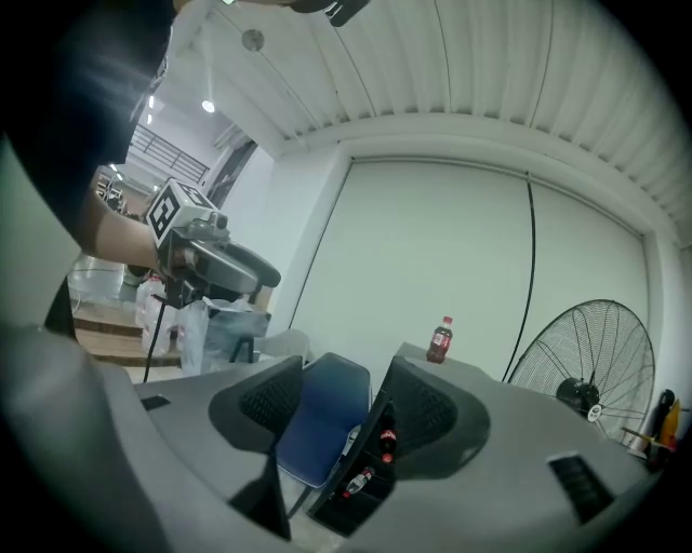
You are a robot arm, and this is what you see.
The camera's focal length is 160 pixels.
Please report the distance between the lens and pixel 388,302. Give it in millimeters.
1131 mm.
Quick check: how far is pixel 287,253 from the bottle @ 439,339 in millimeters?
1286 mm.
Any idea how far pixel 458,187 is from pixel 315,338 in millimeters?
1736 mm.
